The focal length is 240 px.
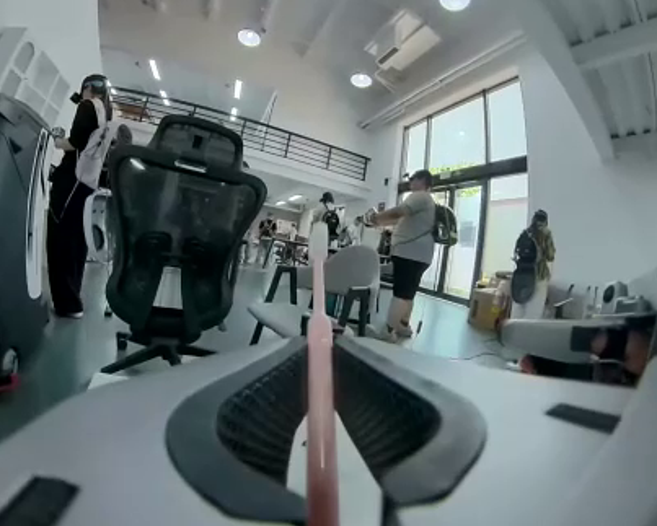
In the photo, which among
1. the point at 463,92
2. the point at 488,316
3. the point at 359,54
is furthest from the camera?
the point at 359,54

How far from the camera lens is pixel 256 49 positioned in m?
4.356

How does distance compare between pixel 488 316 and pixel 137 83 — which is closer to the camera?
pixel 488 316

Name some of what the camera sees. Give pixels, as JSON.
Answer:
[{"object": "toothbrush", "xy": [321, 438]}]

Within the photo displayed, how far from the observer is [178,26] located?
11.218ft

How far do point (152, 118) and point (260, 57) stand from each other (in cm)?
294.8

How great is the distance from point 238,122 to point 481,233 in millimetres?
5646

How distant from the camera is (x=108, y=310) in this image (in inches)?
53.77

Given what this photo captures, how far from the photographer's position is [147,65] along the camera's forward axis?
382.2 cm

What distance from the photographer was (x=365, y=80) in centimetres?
448.1

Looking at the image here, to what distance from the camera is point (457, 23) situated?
9.562 ft

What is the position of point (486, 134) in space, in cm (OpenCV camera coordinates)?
(300.2, -228.1, 373.7)

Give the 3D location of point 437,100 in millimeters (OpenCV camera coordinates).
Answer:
(2368, -3340, 4223)

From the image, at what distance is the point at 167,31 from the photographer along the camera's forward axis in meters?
3.385

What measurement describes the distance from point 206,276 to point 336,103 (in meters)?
6.394

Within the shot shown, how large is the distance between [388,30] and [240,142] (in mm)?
4787

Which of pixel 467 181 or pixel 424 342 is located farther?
pixel 467 181

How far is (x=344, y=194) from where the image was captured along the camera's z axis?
19.650ft
